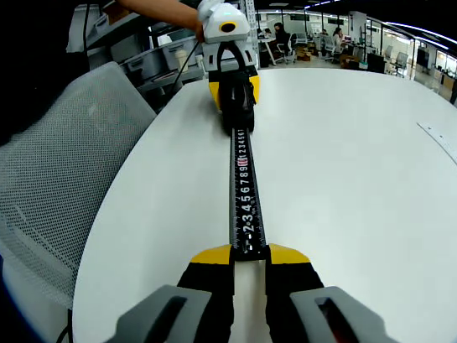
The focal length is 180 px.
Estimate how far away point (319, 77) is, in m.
0.477
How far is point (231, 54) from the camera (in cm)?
107.5
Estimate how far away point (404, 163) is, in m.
0.176
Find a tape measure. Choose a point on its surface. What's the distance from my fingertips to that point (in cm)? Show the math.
Where the fingertips would meet: at (257, 243), depth ≈ 12.5 cm
Tape measure: at (247, 239), depth ≈ 12.6 cm
Ahead = object depth − fingertip depth = 12.6 − 12.5 = 0.1 cm
Right of the fingertips ≈ -0.7 cm
Down from the fingertips ≈ -0.3 cm
Distance = √(ahead² + right² + down²) = √(0.1² + (-0.7)² + (-0.3)²) = 0.8 cm
